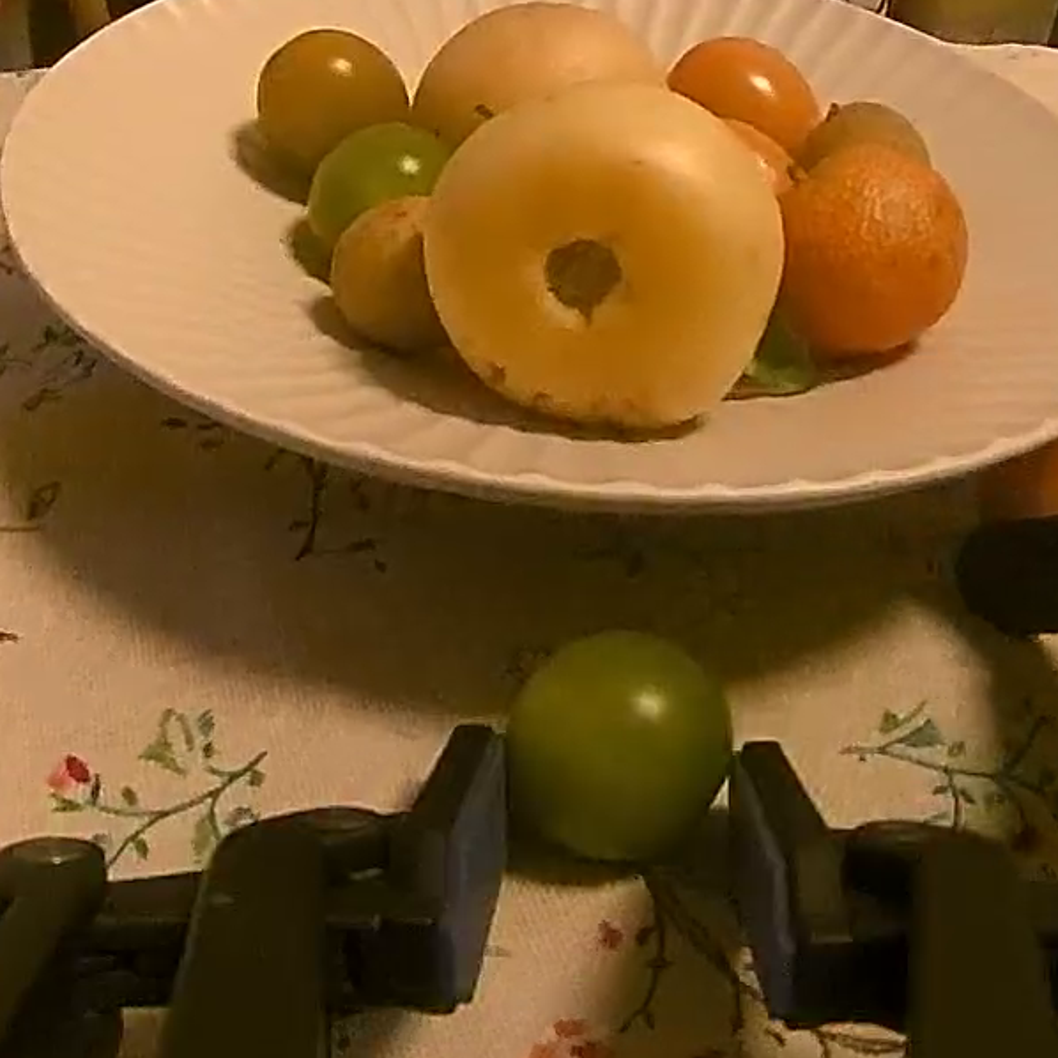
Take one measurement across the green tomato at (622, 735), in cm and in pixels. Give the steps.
Physical size ≈ 2.8 cm
Opposite edges: (562, 847), (671, 645)
Size in the image = sqrt((671 - 562)^2 + (847 - 645)^2) = 230 px
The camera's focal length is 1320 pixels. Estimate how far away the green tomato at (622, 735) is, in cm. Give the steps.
Depth = focal length * physical size / size in the image = 1320 * 2.8 / 230 = 16.1 cm
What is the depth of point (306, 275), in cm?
23.1
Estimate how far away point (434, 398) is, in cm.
19.6
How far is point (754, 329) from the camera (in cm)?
18.8
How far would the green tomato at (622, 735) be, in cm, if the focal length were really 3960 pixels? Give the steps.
Depth = focal length * physical size / size in the image = 3960 * 2.8 / 230 = 48.2 cm
